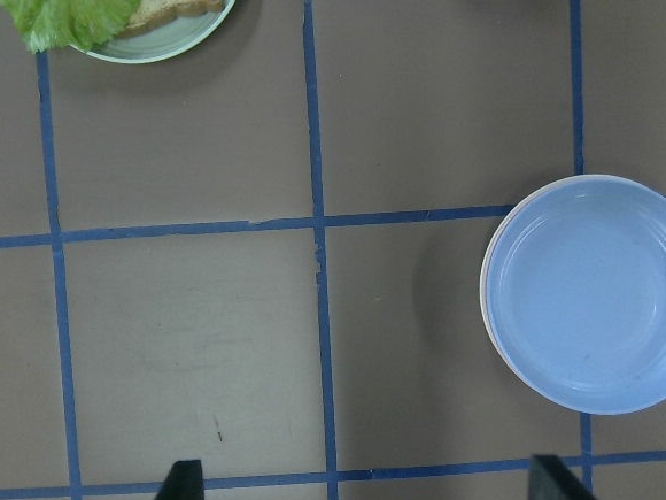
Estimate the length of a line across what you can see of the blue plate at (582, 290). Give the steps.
Real size ≈ 20.8 cm
Edges: (582, 176), (582, 410)
Apparent size = 410 - 176 = 234 px
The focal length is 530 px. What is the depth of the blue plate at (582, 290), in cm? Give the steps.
Depth = focal length * real size / apparent size = 530 * 20.8 / 234 = 47.1 cm
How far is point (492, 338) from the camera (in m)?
0.472
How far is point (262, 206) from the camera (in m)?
0.492
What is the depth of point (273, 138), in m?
0.489
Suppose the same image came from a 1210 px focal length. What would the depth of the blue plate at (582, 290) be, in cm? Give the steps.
Depth = focal length * real size / apparent size = 1210 * 20.8 / 234 = 107.6 cm
